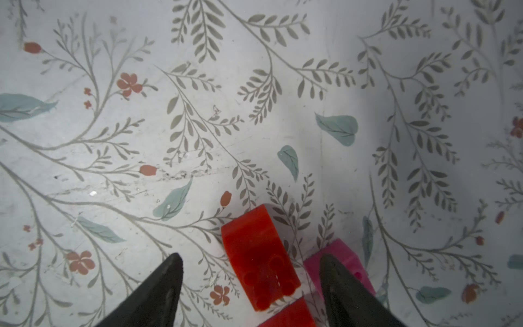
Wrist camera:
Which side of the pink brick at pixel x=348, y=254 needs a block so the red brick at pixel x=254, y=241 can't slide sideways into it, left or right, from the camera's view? left
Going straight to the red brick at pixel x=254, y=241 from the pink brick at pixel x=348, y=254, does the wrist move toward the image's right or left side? left
